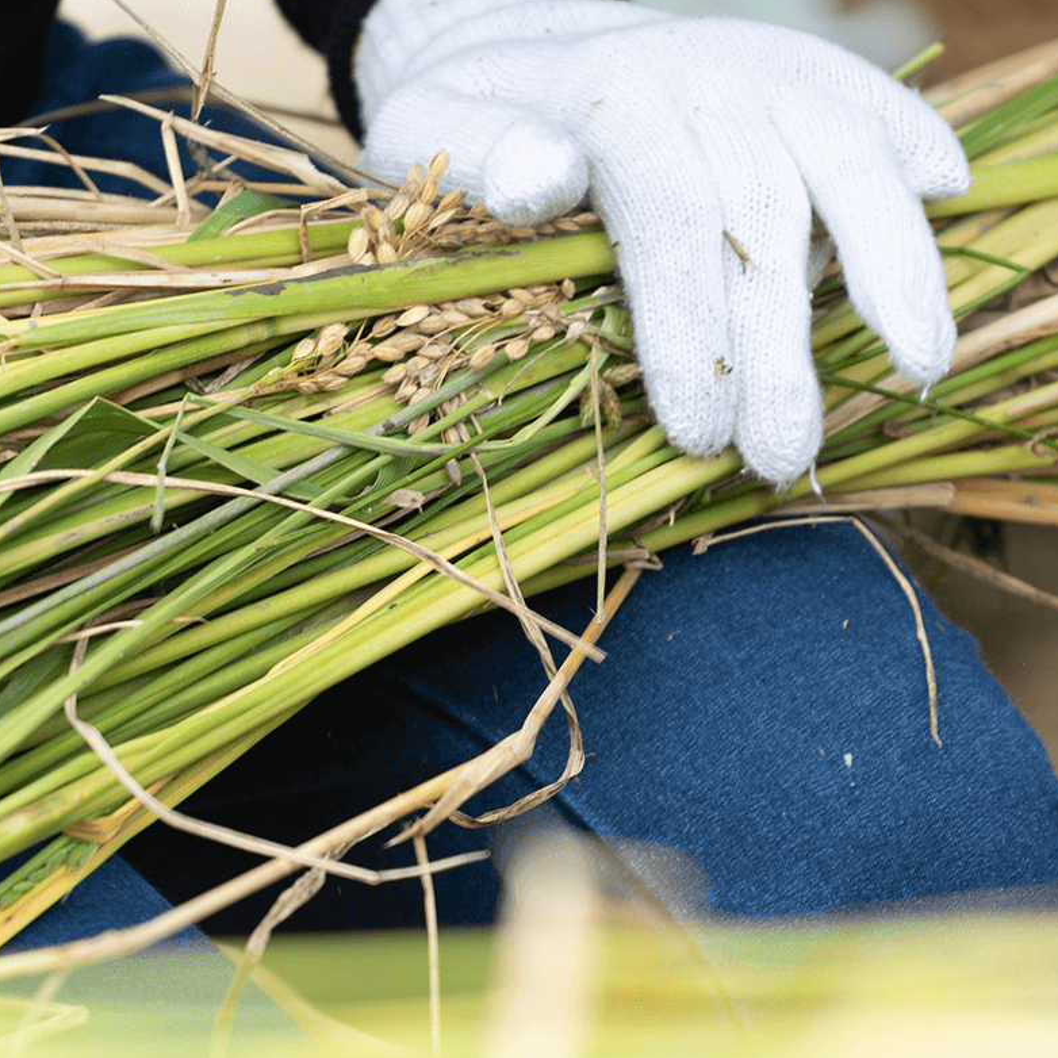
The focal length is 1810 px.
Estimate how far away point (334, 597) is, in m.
0.43
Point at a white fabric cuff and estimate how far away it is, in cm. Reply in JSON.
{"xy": [447, 6], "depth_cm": 53.1}
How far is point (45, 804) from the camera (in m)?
0.39
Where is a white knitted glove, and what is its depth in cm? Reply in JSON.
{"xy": [675, 177], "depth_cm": 43.2}
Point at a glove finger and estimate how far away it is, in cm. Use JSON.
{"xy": [769, 298], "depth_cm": 43.2}
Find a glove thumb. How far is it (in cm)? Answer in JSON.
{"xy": [479, 150], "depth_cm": 46.1}
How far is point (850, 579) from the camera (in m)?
0.50
